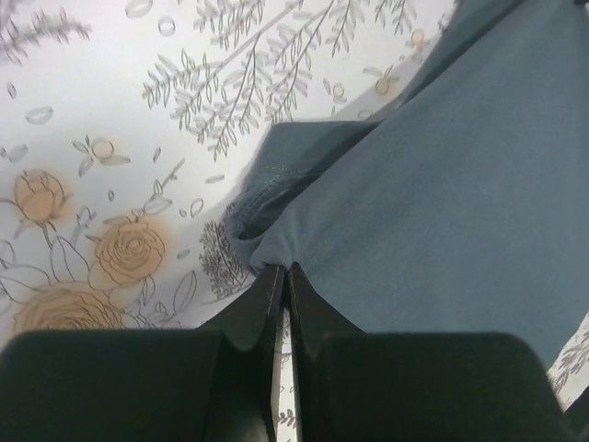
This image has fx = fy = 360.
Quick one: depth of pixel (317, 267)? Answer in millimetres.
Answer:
Approximately 168 millimetres.
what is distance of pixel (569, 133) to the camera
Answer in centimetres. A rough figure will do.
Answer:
That's 22 centimetres.
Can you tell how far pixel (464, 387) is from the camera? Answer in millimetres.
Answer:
Roughly 30 millimetres.
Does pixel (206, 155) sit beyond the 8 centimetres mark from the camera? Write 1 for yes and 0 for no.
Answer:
1
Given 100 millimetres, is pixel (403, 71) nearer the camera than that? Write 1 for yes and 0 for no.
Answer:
0
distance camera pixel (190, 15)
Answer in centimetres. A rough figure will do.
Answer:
It's 15 centimetres away.
